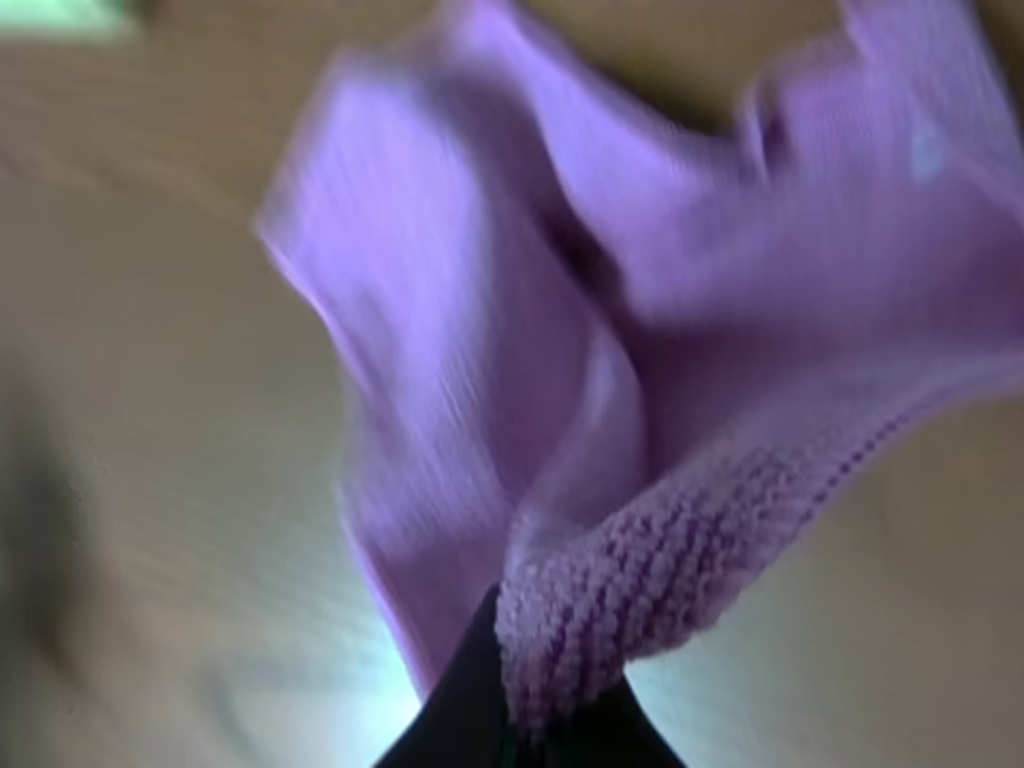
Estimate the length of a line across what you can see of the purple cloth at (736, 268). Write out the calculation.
Actual size: about 24.9 cm
Edges: (353, 426), (1022, 151)
Size in pixels = sqrt((1022 - 353)^2 + (426 - 151)^2) = 723 px
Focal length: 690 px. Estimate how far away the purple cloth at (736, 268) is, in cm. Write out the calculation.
Depth = focal length * actual size / size in pixels = 690 * 24.9 / 723 = 23.8 cm
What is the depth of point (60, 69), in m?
0.34
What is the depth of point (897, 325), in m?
0.22
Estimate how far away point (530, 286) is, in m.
0.25
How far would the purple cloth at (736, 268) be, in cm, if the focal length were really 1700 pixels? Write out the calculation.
Depth = focal length * actual size / size in pixels = 1700 * 24.9 / 723 = 58.5 cm
